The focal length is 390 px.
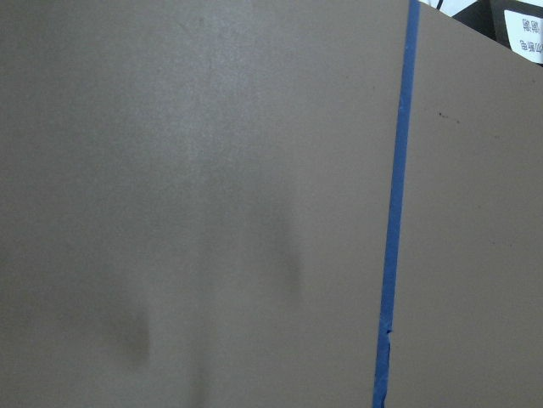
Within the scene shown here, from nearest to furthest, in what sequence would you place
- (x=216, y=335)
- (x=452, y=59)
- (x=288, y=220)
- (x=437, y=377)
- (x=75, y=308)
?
(x=75, y=308), (x=216, y=335), (x=288, y=220), (x=437, y=377), (x=452, y=59)

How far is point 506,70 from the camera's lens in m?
0.316

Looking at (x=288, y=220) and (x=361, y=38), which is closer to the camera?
(x=288, y=220)

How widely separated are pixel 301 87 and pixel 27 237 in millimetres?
158

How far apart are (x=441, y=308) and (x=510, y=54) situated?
217mm

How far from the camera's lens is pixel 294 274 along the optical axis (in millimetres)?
214

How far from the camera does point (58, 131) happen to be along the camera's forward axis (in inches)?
6.76

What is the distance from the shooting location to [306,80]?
23.0 centimetres

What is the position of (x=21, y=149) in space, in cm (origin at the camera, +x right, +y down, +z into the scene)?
(-10.6, -2.3, 16.5)

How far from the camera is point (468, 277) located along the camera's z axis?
273 millimetres

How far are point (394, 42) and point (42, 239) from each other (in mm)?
239

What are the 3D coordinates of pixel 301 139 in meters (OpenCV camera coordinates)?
(0.017, -0.036, 0.225)

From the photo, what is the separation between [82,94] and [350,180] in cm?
15.0

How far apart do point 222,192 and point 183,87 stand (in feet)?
0.184

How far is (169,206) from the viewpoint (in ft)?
0.619

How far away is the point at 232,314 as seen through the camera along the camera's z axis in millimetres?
196

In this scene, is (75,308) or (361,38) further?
(361,38)

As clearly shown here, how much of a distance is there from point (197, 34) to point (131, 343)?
155 millimetres

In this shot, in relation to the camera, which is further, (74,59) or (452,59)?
(452,59)

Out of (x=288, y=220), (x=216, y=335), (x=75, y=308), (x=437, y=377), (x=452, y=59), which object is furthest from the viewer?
(x=452, y=59)

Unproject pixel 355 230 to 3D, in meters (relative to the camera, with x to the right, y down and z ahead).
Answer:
(0.050, 0.017, 0.235)

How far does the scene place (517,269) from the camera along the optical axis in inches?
11.69

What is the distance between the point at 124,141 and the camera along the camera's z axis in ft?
0.600
